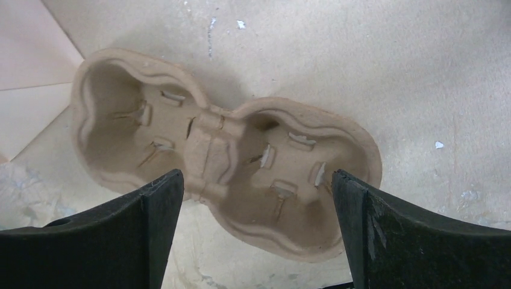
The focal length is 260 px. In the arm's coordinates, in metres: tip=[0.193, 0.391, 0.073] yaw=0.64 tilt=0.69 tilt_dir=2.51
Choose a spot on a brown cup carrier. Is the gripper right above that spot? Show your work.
Brown cup carrier: at (258, 155)
Spot straight below the gripper: (276, 150)
Gap right in the picture ≈ -0.012 m
Gap up in the picture ≈ -0.002 m
Picture right, in the arm's axes = (cos(yaw), sin(yaw)) = (cos(0.64), sin(0.64)) = (0.802, 0.597)
Picture up, in the arm's axes = (-sin(yaw), cos(yaw)) = (-0.597, 0.802)
Move = gap right * picture right + gap up * picture up = -0.012 * (0.802, 0.597) + (-0.002) * (-0.597, 0.802) = (-0.008, -0.009) m
New position = tip + move = (0.193, 0.391) + (-0.008, -0.009) = (0.185, 0.382) m
Distance to move = sqrt((-0.008)^2 + (-0.009)^2) = 0.012 m
Lined up (within 0.02 m)? 0.012 < 0.02, so yes
